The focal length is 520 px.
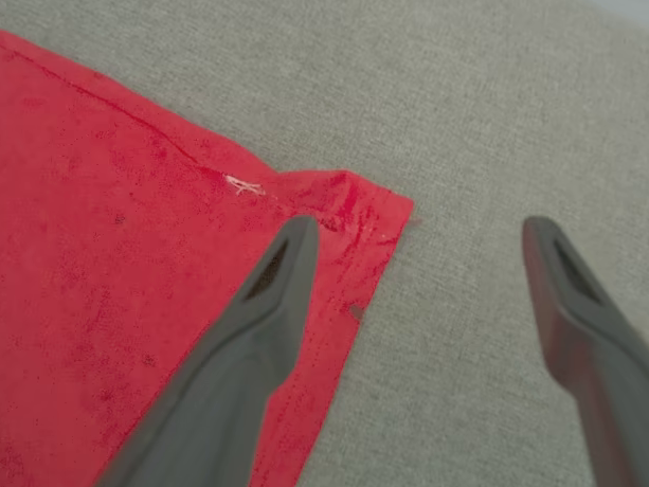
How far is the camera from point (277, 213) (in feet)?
0.795

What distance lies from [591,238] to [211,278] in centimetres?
19.1

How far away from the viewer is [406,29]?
0.286 meters

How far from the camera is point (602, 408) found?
69mm

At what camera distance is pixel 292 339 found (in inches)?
3.61

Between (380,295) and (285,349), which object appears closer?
(285,349)

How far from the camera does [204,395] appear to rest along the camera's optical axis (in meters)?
0.075

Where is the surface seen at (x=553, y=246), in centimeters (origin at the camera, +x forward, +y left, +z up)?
(9.3, -4.3, -0.1)

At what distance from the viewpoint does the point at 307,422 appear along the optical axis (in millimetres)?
227

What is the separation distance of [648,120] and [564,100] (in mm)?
58

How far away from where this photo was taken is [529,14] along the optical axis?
0.304 m

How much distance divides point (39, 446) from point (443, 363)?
164mm

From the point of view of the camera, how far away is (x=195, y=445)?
0.228 feet

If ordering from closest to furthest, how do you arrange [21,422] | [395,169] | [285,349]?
[285,349] → [21,422] → [395,169]

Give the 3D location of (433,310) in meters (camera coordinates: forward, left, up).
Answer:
(0.243, -0.051, -0.032)

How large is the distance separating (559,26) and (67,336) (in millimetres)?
315

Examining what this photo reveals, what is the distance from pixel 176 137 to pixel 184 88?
29 mm

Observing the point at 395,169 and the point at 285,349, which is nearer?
the point at 285,349

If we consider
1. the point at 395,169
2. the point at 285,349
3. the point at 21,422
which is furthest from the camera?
the point at 395,169

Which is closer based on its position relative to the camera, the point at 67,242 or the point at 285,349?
the point at 285,349

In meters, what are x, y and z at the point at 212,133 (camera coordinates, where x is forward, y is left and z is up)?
(0.252, 0.052, 0.052)

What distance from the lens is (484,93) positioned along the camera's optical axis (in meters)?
0.278

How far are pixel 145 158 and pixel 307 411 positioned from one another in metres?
0.134
